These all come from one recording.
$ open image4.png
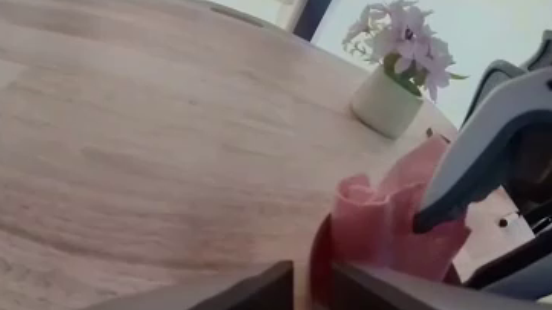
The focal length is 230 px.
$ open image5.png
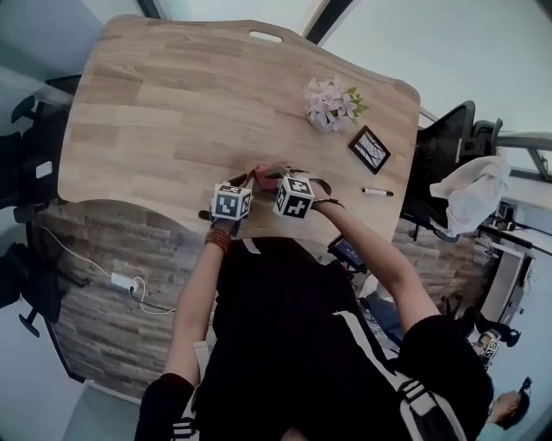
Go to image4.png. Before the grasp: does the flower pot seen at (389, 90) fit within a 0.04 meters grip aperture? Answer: no
